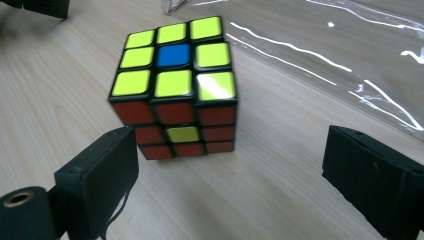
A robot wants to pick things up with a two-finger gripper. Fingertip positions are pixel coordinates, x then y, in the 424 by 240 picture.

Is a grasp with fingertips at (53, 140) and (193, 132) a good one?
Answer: No

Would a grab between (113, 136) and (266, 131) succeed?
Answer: Yes

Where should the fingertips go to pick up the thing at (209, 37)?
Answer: [[124, 135], [252, 117]]

